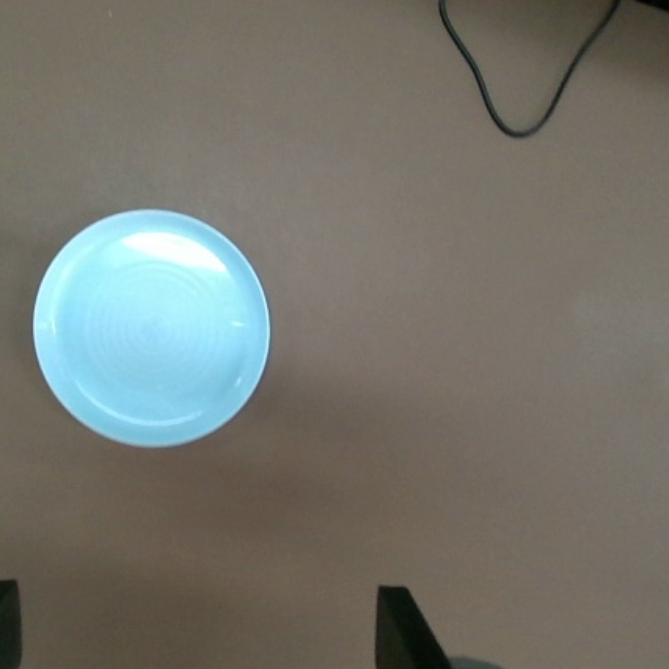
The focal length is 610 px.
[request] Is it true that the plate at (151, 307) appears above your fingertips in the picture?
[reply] yes
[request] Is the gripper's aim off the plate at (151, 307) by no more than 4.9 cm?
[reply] no
